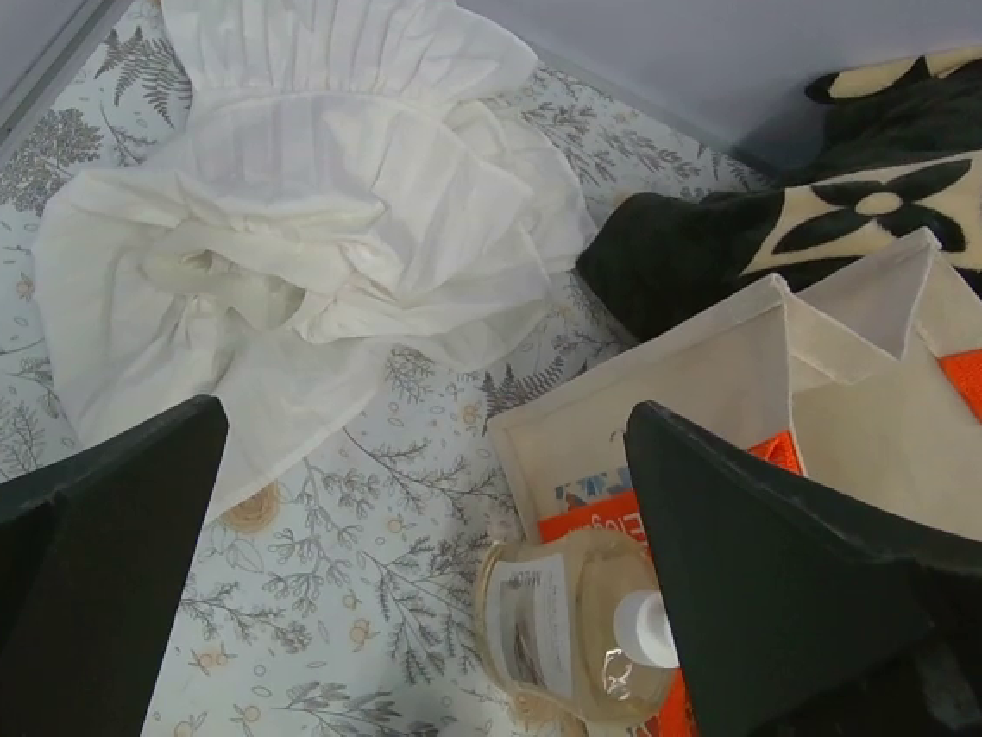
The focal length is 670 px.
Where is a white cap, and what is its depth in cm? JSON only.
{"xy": [642, 629], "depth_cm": 28.2}
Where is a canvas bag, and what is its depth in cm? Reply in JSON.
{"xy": [853, 373], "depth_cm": 29.6}
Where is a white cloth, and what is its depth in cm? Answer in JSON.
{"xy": [344, 209], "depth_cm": 42.0}
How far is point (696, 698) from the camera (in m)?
0.111
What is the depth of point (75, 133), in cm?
47.4
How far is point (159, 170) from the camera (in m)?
0.402
